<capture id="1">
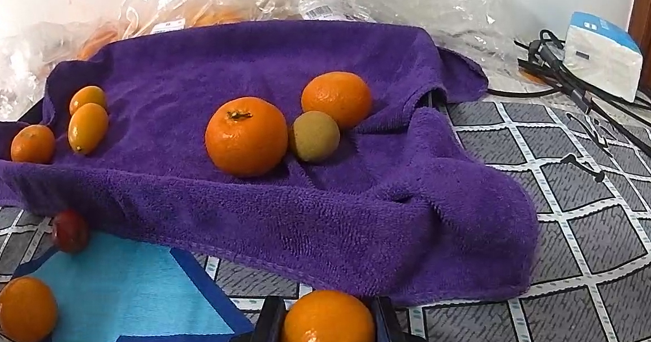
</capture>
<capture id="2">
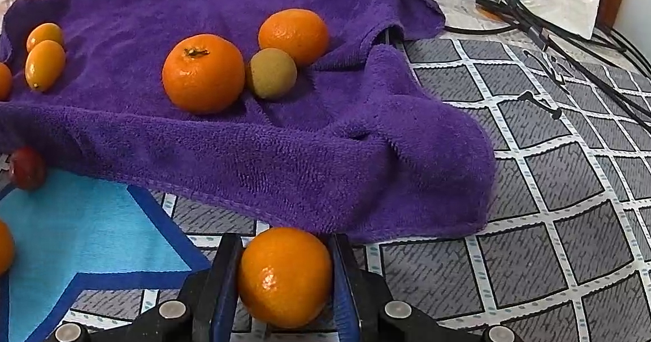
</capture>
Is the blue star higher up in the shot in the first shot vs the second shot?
no

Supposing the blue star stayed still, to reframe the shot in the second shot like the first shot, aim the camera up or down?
up

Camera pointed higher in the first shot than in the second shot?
yes

